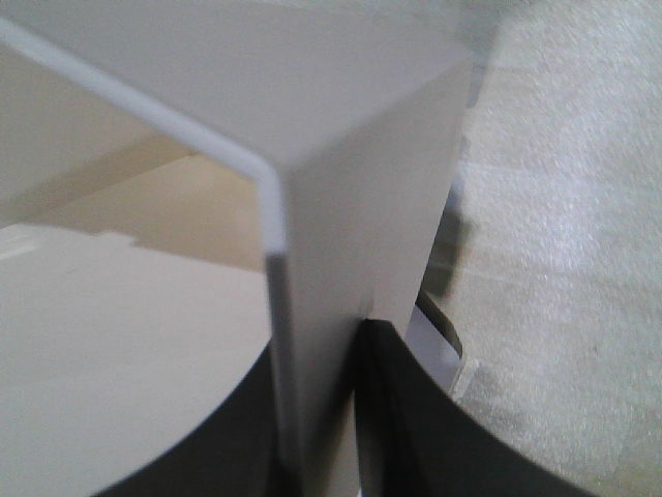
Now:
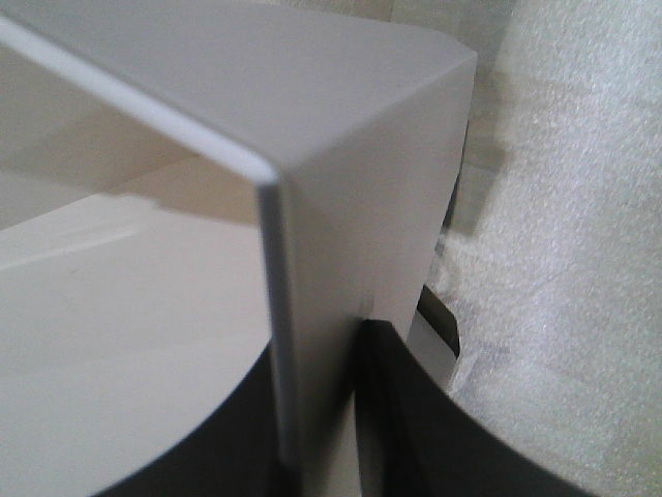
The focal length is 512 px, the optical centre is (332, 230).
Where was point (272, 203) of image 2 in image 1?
moved
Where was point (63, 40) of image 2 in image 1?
moved
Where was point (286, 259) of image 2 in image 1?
moved
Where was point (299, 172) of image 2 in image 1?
moved
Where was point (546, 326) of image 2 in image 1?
[597, 121]
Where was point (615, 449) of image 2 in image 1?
out of view
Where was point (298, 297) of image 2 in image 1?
moved
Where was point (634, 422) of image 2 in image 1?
out of view
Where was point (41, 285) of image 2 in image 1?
out of view
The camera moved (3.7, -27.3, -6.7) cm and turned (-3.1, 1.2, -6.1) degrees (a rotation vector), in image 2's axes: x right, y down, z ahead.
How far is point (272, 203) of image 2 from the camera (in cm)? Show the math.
In image 1: it moved, so can't triangulate
Estimated depth ≈ 7.3 cm
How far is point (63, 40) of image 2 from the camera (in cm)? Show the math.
In image 1: it moved, so can't triangulate
Estimated depth ≈ 9.2 cm
